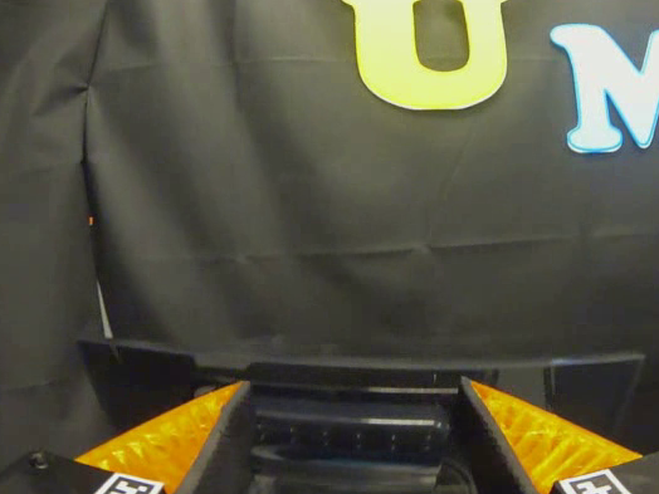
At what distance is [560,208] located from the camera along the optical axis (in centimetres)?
67.4

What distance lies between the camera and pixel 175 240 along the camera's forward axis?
2.241ft

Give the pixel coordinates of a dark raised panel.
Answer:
[351, 372]

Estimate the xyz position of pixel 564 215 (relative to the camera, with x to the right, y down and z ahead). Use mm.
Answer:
(433, -64, 674)

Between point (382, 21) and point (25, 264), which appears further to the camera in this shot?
point (382, 21)

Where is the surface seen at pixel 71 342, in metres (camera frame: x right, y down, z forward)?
(-0.430, 0.184, 0.569)

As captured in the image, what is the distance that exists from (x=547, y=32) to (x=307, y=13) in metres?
0.471

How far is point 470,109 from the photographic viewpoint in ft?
2.235

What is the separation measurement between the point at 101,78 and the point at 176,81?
0.149 meters

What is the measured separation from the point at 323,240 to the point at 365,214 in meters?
0.090

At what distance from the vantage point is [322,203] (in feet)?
2.326

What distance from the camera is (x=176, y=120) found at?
651 millimetres

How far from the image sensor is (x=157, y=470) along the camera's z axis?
0.284 ft

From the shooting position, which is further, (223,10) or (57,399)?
(223,10)

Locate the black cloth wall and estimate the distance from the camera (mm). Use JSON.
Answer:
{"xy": [252, 177], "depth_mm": 697}

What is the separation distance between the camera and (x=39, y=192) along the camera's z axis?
533 mm

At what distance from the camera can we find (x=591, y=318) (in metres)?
0.690

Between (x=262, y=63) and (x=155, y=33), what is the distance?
0.224 meters
